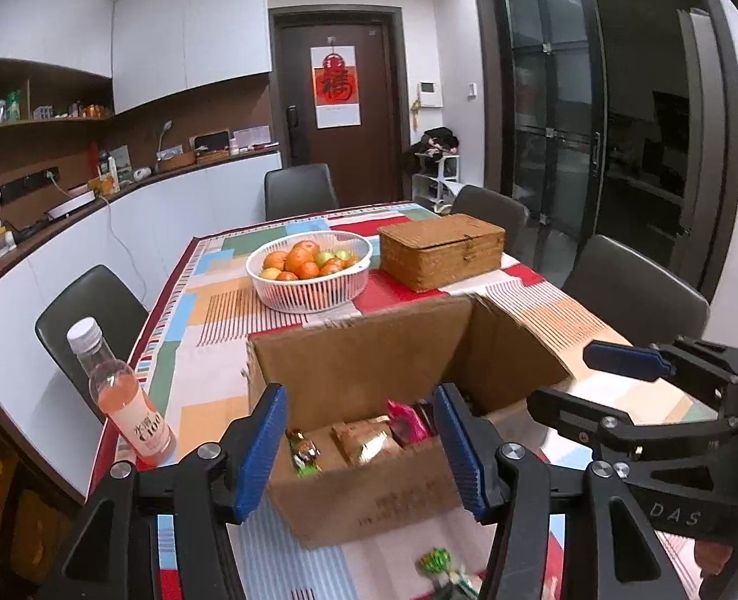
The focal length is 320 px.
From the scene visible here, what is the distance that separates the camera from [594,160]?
112.4 cm

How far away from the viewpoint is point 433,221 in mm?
718

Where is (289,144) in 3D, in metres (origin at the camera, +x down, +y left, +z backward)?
(-1.130, 0.571, -2.079)

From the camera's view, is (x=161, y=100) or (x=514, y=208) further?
(x=161, y=100)

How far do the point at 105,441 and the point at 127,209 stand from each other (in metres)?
1.523

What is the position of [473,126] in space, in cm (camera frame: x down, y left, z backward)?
(-116.4, -70.5, -184.8)

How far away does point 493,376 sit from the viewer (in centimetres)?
32.0

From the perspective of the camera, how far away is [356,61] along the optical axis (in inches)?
76.80

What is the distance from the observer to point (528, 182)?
167.4cm

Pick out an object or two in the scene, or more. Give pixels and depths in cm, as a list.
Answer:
- wicker box [440,251]: 59.7 cm
- open cardboard box [365,361]: 31.5 cm
- green-wrapped snack [305,457]: 30.2 cm
- pink packet [406,423]: 30.9 cm

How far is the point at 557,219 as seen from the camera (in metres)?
1.528

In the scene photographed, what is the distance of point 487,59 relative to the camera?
145.0 centimetres

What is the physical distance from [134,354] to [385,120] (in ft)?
7.897

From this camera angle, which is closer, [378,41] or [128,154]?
[128,154]

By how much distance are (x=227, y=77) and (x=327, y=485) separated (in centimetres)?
202.6

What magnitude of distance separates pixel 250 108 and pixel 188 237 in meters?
0.961

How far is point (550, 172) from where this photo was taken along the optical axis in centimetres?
146.6

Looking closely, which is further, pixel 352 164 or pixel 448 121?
pixel 352 164
